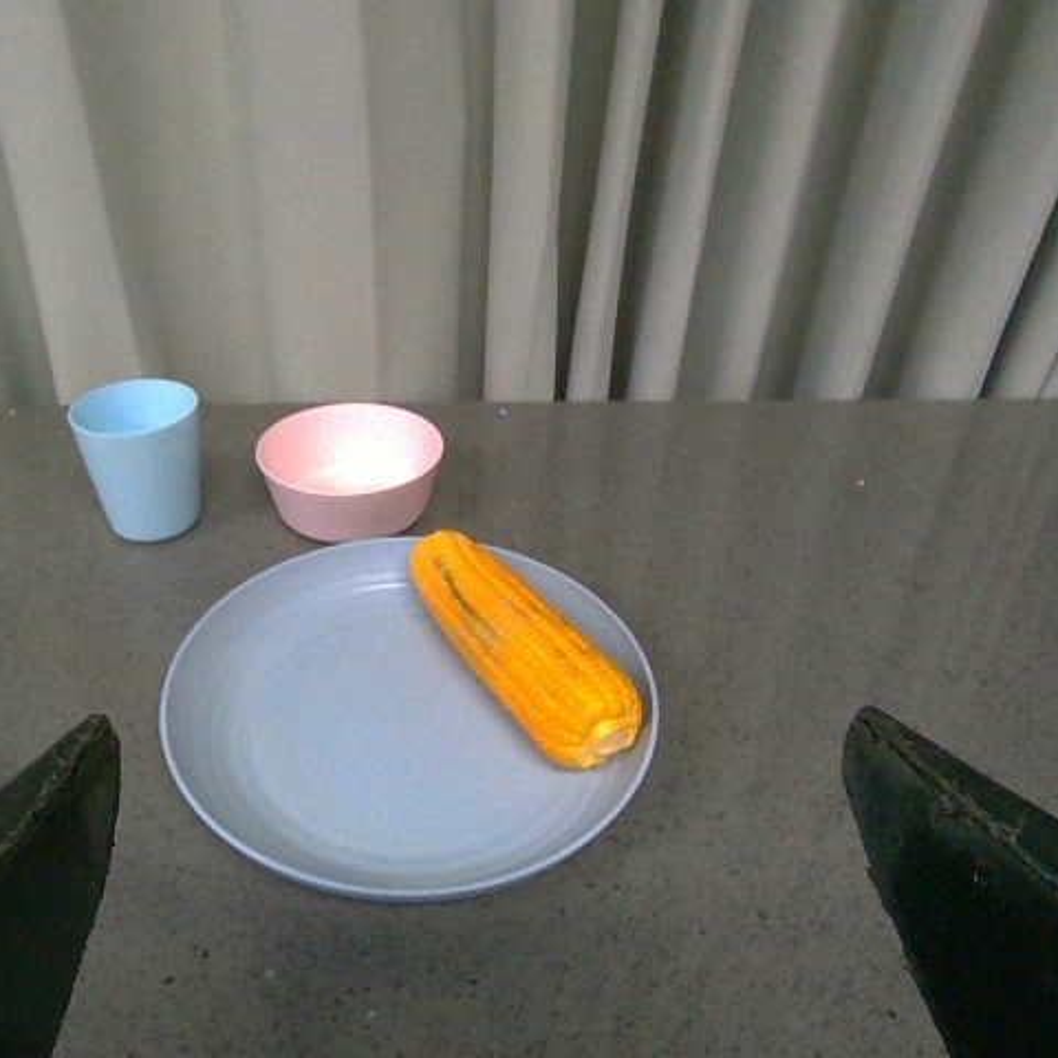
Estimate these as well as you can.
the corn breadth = 4.6cm
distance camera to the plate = 40.8cm
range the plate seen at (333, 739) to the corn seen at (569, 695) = 11.2cm
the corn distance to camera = 37.5cm
